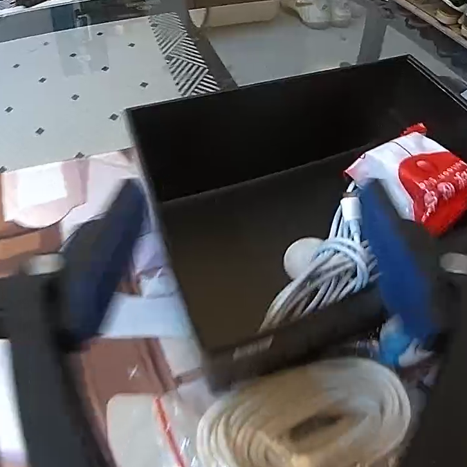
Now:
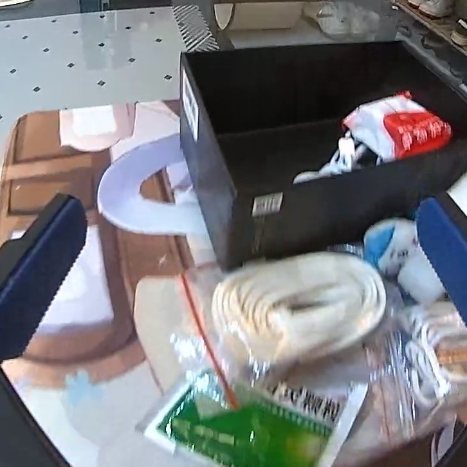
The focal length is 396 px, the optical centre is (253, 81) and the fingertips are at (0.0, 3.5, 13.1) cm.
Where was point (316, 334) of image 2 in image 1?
[324, 465]
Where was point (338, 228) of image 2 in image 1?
[348, 326]
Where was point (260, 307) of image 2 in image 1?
[255, 444]
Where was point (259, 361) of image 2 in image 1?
out of view
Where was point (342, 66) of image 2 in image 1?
[336, 97]
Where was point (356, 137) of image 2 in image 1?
[362, 193]
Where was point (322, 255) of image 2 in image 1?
[328, 365]
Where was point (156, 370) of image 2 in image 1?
out of view
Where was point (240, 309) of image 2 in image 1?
[231, 448]
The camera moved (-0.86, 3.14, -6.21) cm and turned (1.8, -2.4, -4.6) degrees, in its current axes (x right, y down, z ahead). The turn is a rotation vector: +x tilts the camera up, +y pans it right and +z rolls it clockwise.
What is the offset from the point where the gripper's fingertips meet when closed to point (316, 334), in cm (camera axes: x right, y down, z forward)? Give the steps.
In image 1: (324, 465)
Lens distortion: too large to triangulate
Estimated depth ≈ 14.4 cm
Right of the camera ≈ 2.7 cm
Down from the camera ≈ 10.9 cm
Offset = (right, down, depth) - fingertips = (2.7, 10.9, 14.4) - (0.0, 3.5, 13.1) = (2.7, 7.4, 1.3) cm
Is that point where the fingertips would close? no
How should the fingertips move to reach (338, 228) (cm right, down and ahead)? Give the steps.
In image 1: (348, 326)
Lens distortion: too large to triangulate
Estimated depth ≈ 19.3 cm
Right of the camera ≈ 4.4 cm
Down from the camera ≈ 7.7 cm
Offset = (right, down, depth) - fingertips = (4.4, 7.7, 19.3) - (0.0, 3.5, 13.1) = (4.4, 4.2, 6.2) cm
Is that point where the fingertips would close? no
